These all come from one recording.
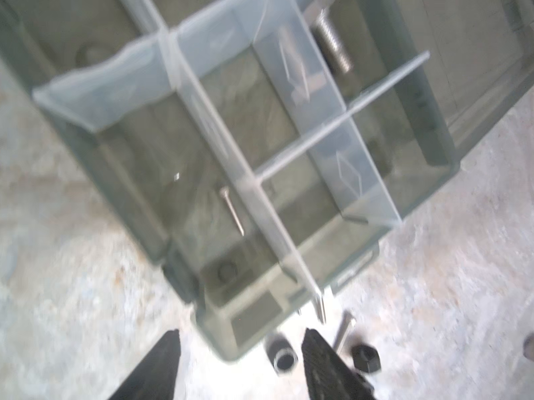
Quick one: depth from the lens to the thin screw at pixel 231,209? Around 15.9 centimeters.
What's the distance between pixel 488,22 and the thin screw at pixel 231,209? Around 27.9 centimeters, point to point.
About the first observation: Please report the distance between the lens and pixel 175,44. 9.6 centimeters.
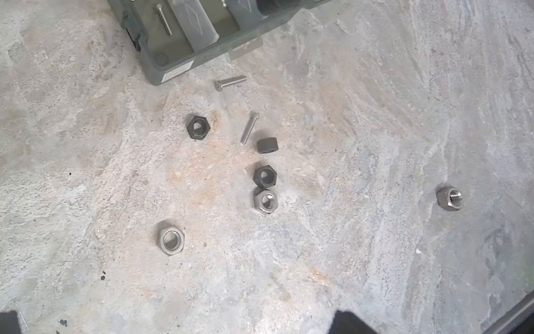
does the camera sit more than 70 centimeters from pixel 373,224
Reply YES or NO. NO.
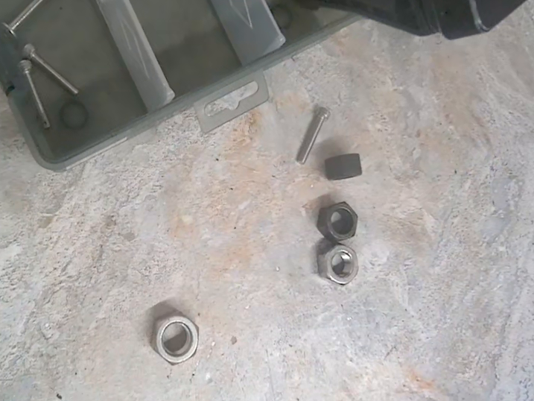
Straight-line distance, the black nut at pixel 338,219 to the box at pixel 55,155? Estimated: 16.8 centimeters.
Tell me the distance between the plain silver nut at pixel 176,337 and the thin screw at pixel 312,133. The distance is about 13.7 centimeters.
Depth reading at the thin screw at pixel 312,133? That's 31.1 centimeters.
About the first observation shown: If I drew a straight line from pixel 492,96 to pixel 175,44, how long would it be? It's about 28.8 centimeters.
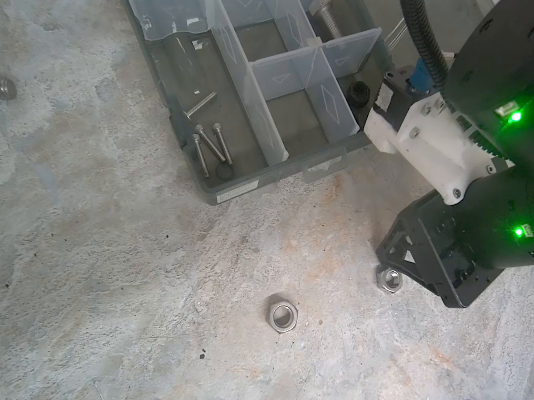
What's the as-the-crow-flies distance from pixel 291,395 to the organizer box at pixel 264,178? I'd say 16.7 centimeters.
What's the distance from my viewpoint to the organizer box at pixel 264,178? Close to 25.9 centimeters.
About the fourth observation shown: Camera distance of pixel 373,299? Maybe 27.8 centimeters.
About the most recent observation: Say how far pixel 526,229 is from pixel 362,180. roughly 16.7 centimeters
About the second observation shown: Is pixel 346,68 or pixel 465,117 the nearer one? I'd say pixel 346,68.
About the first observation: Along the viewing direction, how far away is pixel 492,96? It's roughly 24.0 centimeters from the lens.
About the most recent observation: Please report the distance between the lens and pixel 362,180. Roughly 30.9 centimeters.
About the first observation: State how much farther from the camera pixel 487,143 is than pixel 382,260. Estimated 3.5 centimeters.
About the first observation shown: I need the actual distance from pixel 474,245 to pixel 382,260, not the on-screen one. 11.1 centimeters or so.
